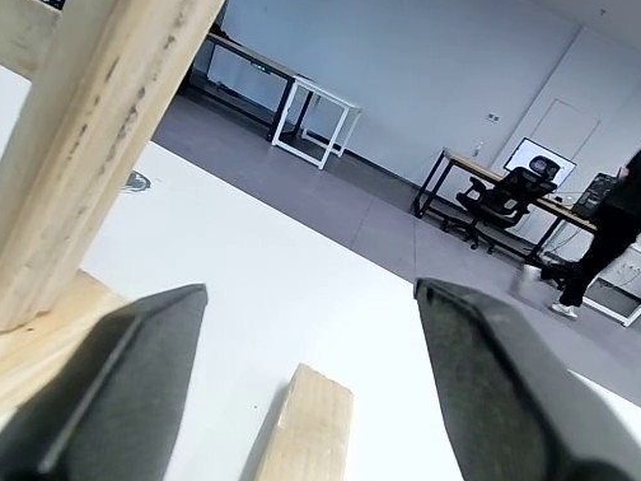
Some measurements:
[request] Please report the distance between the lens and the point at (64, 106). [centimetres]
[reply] About 11.6 cm.
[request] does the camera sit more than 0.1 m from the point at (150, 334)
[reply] No.
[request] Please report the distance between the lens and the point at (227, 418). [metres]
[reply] About 0.198 m.
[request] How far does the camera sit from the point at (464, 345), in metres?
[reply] About 0.074 m.
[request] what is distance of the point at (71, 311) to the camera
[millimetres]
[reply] About 180 mm.
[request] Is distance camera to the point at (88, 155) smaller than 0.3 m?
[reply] Yes.
